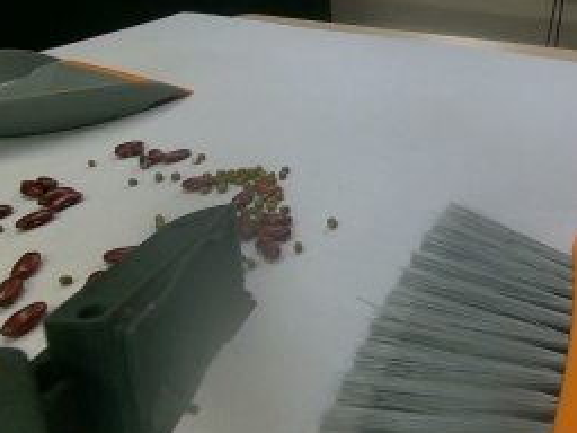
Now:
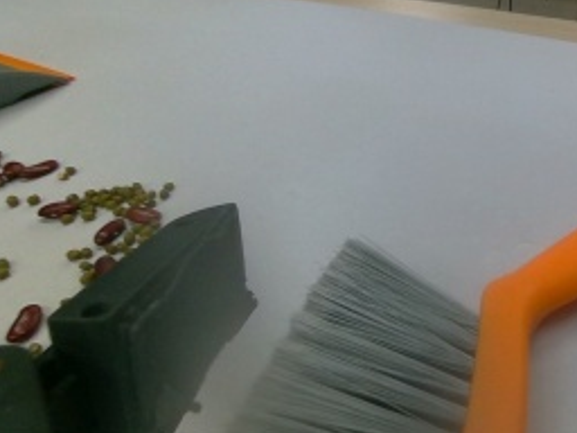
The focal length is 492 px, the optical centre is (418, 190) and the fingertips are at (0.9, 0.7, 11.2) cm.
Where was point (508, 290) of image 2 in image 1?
out of view
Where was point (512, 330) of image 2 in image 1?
out of view
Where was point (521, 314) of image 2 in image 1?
out of view
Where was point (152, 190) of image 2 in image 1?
[272, 171]
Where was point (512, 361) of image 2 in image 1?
out of view
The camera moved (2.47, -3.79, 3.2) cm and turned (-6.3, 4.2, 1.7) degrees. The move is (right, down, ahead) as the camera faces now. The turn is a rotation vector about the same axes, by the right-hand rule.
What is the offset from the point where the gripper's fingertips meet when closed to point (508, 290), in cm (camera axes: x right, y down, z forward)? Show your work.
Same point in image 1: out of view, so can't triangulate
Depth by eye ≈ 16.8 cm
Right of the camera = (x − centre x) × depth / focal length = (508 − 418) × 16.8 / 492 = 3.1 cm
Down from the camera = (y − centre y) × depth / focal length = (290 − 190) × 16.8 / 492 = 3.4 cm
Offset = (right, down, depth) − fingertips = (3.1, 3.4, 16.8) − (0.9, 0.7, 11.2) = (2.2, 2.7, 5.6) cm
Between the fingers? no
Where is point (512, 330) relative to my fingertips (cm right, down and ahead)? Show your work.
Same point in image 1: out of view, so can't triangulate
Depth by eye ≈ 15.7 cm
Right of the camera = (x − centre x) × depth / focal length = (512 − 418) × 15.7 / 492 = 3.0 cm
Down from the camera = (y − centre y) × depth / focal length = (330 − 190) × 15.7 / 492 = 4.5 cm
Offset = (right, down, depth) − fingertips = (3.0, 4.5, 15.7) − (0.9, 0.7, 11.2) = (2.1, 3.8, 4.5) cm
Between the fingers? no
